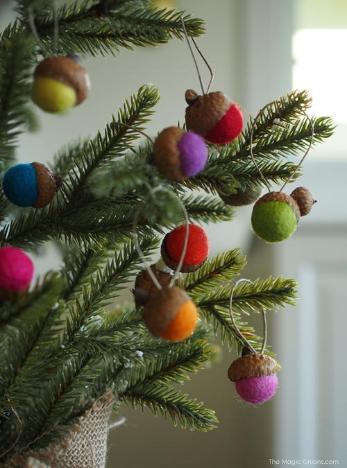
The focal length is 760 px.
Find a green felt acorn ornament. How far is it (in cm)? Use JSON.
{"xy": [279, 203], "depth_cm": 34.4}
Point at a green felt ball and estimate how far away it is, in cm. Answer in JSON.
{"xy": [273, 220], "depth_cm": 34.1}
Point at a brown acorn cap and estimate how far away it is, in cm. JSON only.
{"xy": [65, 74], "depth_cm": 30.1}
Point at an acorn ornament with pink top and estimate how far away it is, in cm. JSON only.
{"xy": [252, 366], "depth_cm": 34.6}
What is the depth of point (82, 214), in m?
0.367
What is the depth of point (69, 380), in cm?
36.8
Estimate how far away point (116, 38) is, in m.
0.374
